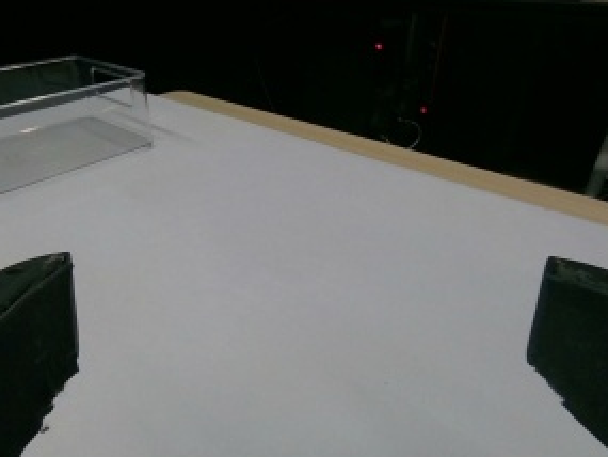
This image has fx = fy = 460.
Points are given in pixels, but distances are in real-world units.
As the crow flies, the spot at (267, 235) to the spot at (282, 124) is 261 millimetres.
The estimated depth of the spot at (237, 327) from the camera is 258 millimetres.
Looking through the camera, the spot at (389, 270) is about 312 millimetres away.
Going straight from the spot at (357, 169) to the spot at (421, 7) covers 877 millimetres.
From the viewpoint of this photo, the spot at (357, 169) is 446 millimetres away.
